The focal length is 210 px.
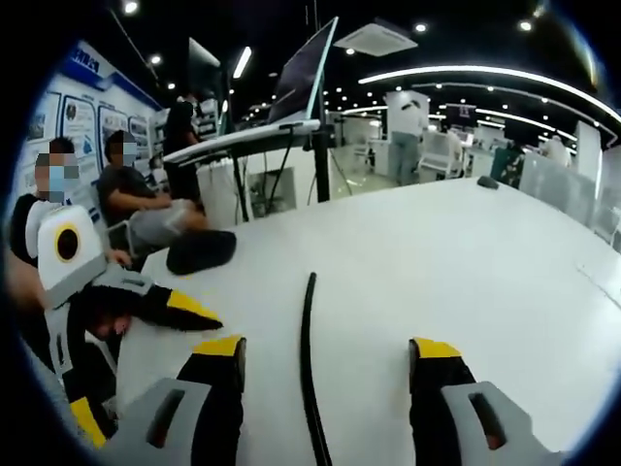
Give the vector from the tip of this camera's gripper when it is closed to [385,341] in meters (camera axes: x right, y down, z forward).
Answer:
(0.044, 0.010, 0.004)

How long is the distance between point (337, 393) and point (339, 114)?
19.080 ft

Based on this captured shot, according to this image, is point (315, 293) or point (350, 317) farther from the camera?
point (315, 293)

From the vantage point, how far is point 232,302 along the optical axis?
171 millimetres

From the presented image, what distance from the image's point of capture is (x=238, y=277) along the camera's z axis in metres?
0.204

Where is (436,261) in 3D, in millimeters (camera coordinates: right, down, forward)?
(133, 23, 205)

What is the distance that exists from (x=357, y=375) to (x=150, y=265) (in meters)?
0.299

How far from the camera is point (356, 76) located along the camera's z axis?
3865mm

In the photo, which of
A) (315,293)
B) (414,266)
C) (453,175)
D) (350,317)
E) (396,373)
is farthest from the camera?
(453,175)

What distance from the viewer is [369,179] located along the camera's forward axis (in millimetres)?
3839

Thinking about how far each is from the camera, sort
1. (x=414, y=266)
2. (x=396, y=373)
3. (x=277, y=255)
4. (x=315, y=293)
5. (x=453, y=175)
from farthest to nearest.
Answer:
(x=453, y=175) > (x=277, y=255) > (x=414, y=266) > (x=315, y=293) > (x=396, y=373)

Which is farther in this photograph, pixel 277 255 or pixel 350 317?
pixel 277 255

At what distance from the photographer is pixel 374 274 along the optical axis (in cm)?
19.7

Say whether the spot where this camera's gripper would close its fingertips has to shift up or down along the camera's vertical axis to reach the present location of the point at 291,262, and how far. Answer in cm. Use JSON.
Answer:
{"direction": "up", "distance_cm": 3.8}

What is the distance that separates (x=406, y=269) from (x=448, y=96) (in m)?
5.362

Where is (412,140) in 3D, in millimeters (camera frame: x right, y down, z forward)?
(1567, -1685, 2879)

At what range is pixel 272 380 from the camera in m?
0.108

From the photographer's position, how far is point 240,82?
340.1 centimetres

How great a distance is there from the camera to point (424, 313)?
146mm

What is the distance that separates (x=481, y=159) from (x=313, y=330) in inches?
161.68

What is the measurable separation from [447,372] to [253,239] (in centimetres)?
26.7

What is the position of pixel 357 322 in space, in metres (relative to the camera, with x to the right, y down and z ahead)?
(0.030, 0.063, 0.148)

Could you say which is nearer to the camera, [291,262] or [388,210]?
[291,262]

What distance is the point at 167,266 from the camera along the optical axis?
0.210 meters

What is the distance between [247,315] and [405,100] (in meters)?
4.732

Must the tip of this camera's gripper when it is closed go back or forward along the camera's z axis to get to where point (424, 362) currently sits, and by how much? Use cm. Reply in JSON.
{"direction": "back", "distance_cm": 5.6}

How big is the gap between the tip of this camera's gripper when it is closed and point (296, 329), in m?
0.029
